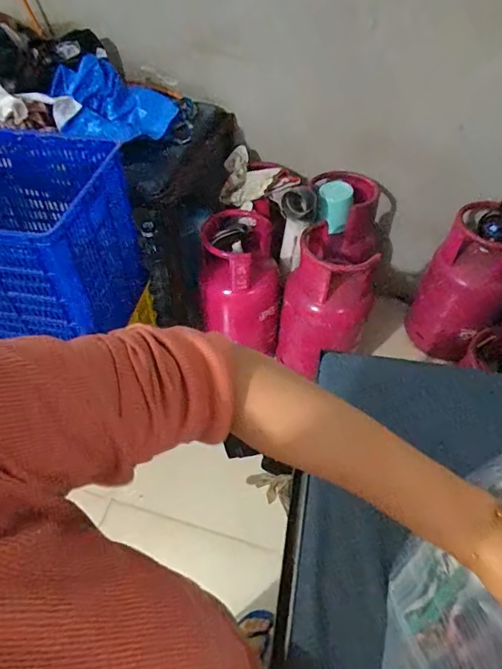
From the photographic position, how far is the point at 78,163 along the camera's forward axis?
1237 mm

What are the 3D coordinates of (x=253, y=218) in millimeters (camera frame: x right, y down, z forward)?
(9, -408, 1564)

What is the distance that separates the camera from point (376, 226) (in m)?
1.759

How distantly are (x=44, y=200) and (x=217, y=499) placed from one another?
43.67 inches

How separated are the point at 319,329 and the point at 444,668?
1.105 metres

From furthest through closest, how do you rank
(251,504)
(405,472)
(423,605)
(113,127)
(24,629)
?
1. (251,504)
2. (113,127)
3. (423,605)
4. (405,472)
5. (24,629)

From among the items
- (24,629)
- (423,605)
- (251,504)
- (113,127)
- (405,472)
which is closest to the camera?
(24,629)

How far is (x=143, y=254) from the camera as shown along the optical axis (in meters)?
1.664

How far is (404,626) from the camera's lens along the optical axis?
1.898ft

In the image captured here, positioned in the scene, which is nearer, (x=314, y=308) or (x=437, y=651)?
(x=437, y=651)

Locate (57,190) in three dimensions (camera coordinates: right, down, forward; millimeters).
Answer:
(-585, -434, 1320)

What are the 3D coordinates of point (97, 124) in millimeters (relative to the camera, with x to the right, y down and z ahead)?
(-446, -609, 1268)

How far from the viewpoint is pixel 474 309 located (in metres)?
1.823

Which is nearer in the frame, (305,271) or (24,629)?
(24,629)

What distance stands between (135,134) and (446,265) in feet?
3.986

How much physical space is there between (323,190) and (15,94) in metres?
1.028

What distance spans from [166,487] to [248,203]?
1027mm

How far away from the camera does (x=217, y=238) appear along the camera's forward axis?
4.917 ft

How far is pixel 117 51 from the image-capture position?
1.483 metres

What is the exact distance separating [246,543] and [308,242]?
99.6 centimetres

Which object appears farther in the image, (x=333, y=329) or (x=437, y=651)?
(x=333, y=329)

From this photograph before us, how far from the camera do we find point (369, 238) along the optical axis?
1.792 metres

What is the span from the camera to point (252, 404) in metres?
0.332
